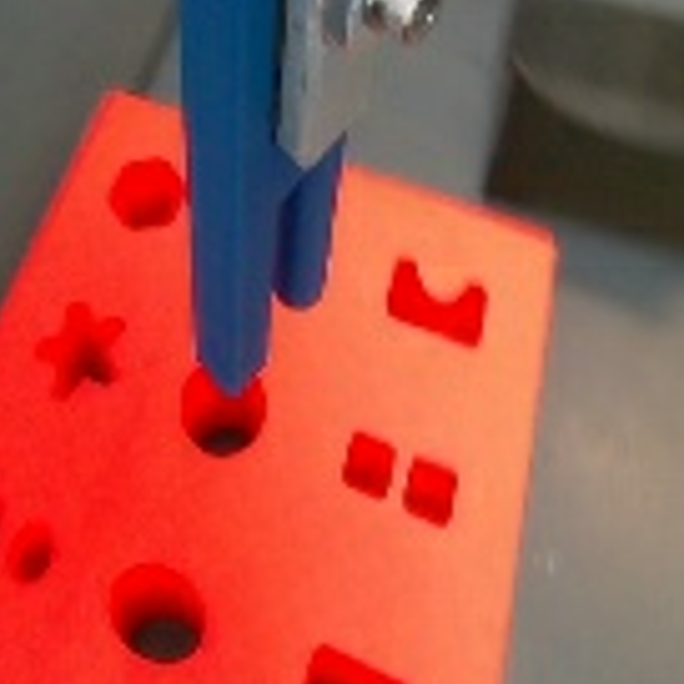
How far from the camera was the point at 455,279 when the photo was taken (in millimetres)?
365

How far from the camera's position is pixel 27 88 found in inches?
15.60

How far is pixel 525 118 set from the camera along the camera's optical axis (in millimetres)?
405

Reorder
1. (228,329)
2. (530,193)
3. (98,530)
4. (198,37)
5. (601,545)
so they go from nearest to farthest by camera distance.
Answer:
1. (198,37)
2. (228,329)
3. (98,530)
4. (601,545)
5. (530,193)

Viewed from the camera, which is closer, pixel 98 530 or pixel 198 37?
pixel 198 37

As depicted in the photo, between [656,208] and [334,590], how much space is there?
0.239m

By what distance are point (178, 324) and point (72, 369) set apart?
0.178ft

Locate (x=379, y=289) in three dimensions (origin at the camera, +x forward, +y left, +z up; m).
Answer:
(0.359, -0.016, 0.018)

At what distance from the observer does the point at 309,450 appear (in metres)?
0.325

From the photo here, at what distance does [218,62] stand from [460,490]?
0.222 m

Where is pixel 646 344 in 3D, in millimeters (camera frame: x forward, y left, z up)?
(420, -150, 0)

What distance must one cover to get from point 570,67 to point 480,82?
5.2cm

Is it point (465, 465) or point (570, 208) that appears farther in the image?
point (570, 208)

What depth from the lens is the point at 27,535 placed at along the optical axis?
305 millimetres

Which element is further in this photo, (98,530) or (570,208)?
(570,208)

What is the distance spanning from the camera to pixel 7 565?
296 millimetres

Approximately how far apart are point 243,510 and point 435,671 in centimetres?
8.2

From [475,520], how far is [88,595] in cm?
14.9

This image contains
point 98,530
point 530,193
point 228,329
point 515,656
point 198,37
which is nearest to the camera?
point 198,37

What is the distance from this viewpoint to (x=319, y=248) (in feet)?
0.662

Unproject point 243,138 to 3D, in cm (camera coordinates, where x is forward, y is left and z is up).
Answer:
(13.7, 1.7, 2.7)

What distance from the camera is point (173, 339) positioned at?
1.117 feet

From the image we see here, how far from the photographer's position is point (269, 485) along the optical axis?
31.7cm
